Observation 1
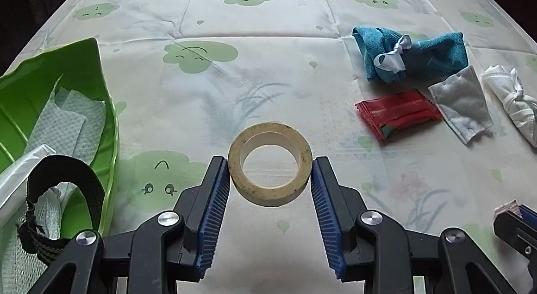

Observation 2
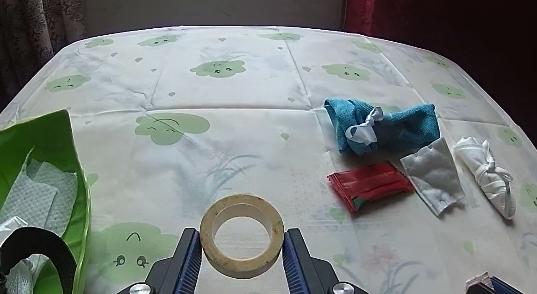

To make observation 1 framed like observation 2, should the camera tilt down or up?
Up.
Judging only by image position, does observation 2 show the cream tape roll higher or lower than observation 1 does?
Lower.
